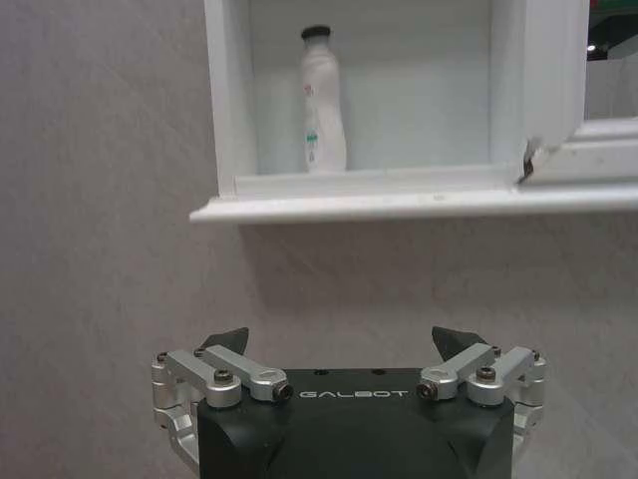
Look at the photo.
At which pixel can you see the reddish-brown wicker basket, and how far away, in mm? not in this picture
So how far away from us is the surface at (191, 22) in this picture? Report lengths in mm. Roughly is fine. about 464mm
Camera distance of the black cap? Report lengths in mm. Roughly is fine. about 390mm
